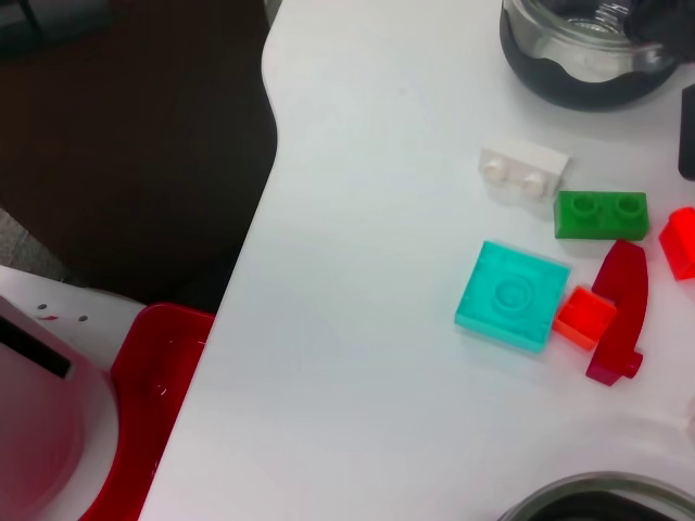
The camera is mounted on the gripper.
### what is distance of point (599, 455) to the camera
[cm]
The camera is 21.4 cm from point (599, 455).

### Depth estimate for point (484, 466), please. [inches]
It's 8.5 in away.

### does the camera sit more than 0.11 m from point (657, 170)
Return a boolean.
True

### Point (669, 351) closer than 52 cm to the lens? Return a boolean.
True

